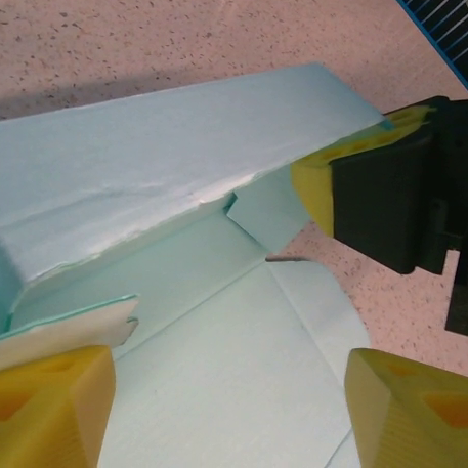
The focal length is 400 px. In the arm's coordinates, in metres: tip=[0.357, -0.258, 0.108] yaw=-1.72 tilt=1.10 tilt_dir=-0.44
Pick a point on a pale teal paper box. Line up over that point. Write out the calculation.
Pale teal paper box: at (157, 197)
Where the gripper would land: (117, 408)
Error right in the picture ≈ -0.025 m (measured in the arm's xy plane; from this camera angle, the point appears right of the landing spot)
Error up in the picture ≈ 0.034 m
Picture right, in the arm's axes = (cos(yaw), sin(yaw)) = (cos(-1.72), sin(-1.72)) = (-0.149, -0.989)
Picture up, in the arm's axes = (-sin(yaw), cos(yaw)) = (0.989, -0.149)
Move = error right × picture right + error up × picture up = -0.025 × (-0.149, -0.989) + 0.034 × (0.989, -0.149) = (0.037, 0.020) m
New position = tip + move = (0.357, -0.258) + (0.037, 0.020) = (0.394, -0.238) m
Distance to move = √(0.037² + 0.020²) = 0.042 m
Lined up to begin with (within 0.02 m)? 0.042 ≥ 0.02, so no
